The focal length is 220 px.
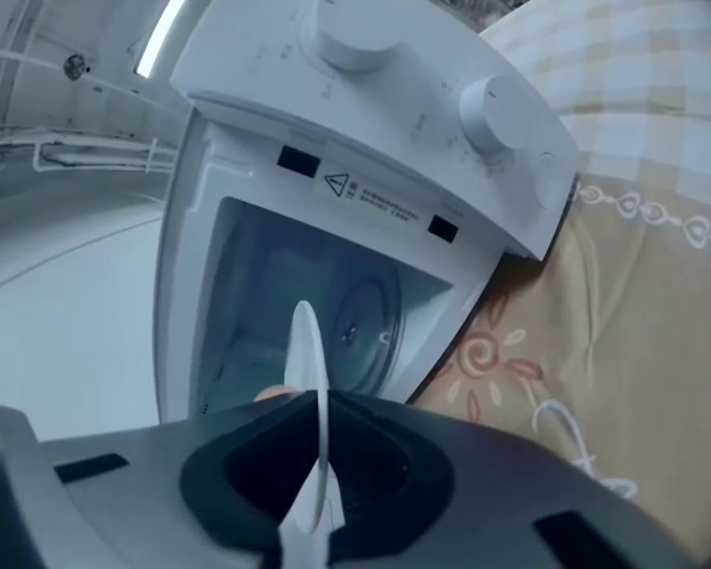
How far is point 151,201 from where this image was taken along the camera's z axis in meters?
1.737

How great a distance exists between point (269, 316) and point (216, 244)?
1.040 ft

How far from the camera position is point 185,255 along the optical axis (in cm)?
10.8

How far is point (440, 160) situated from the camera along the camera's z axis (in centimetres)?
9.5

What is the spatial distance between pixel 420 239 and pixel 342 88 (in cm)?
9.6

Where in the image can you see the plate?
(305, 354)

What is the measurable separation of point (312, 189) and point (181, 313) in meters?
0.117

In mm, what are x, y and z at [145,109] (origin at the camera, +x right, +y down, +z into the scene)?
(-2849, -2543, 1780)

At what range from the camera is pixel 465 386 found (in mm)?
178

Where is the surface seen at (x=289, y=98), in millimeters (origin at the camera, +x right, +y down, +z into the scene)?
(-23, -73, 69)

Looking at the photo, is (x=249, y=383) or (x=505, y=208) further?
(x=249, y=383)

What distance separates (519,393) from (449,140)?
16.7 centimetres

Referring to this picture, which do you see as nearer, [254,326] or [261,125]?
[261,125]

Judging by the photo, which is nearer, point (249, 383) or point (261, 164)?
point (261, 164)

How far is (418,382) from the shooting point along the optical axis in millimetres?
202

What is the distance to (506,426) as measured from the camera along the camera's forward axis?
132mm

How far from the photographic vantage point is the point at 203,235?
0.354 feet

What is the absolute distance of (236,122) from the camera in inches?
3.48
